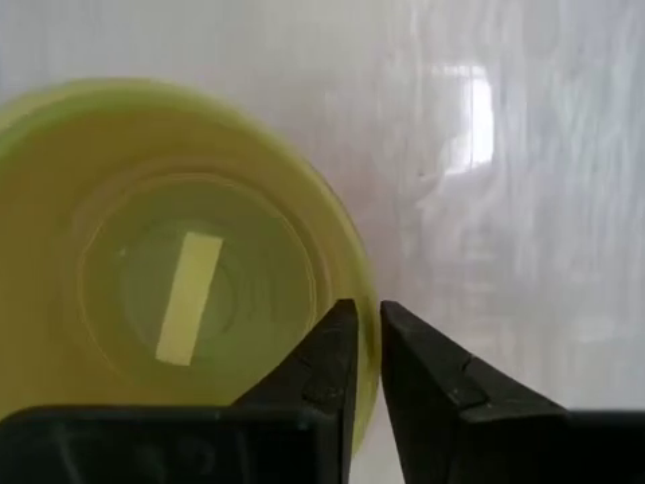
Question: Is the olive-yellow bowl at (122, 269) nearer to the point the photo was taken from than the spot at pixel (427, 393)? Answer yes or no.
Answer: no

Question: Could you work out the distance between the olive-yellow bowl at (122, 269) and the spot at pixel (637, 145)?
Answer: 17.4cm

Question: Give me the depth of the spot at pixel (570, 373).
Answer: 15.4cm

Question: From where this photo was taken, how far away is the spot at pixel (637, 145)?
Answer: 14.1cm

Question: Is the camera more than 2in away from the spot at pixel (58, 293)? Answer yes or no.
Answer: yes

